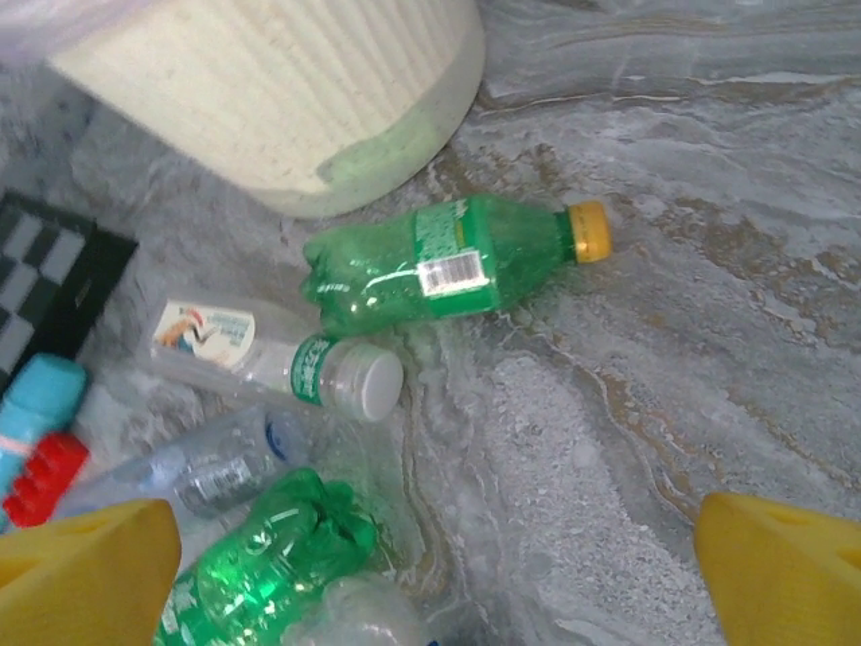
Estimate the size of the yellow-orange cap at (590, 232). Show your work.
True span ≈ 2.8 cm
Edge pixels: (586, 203), (595, 260)
Apparent span = √((595 − 586)² + (260 − 203)²) = 58 px
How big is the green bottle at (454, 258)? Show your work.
True span ≈ 15.8 cm
Edge pixels: (302, 285), (608, 231)
Apparent span = √((608 − 302)² + (285 − 231)²) = 311 px
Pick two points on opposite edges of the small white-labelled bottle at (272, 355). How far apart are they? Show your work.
True span ≈ 5.2 cm
Edge pixels: (264, 400), (282, 307)
Apparent span = √((282 − 264)² + (400 − 307)²) = 95 px
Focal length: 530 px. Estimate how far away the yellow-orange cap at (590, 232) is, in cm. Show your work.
Depth = focal length × true span / apparent span = 530 × 2.8 / 58 = 25.6 cm
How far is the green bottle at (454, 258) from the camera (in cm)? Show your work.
Depth = focal length × true span / apparent span = 530 × 15.8 / 311 = 26.9 cm
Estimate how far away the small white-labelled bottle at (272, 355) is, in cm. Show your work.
Depth = focal length × true span / apparent span = 530 × 5.2 / 95 = 29.0 cm
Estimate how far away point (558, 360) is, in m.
0.271
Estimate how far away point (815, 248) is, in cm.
23.8
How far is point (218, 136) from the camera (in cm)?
28.8
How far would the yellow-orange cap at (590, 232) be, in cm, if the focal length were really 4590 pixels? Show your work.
Depth = focal length × true span / apparent span = 4590 × 2.8 / 58 = 221.6 cm
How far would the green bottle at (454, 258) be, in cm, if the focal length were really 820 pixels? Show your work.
Depth = focal length × true span / apparent span = 820 × 15.8 / 311 = 41.7 cm
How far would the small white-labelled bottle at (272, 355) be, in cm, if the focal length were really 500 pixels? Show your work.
Depth = focal length × true span / apparent span = 500 × 5.2 / 95 = 27.4 cm
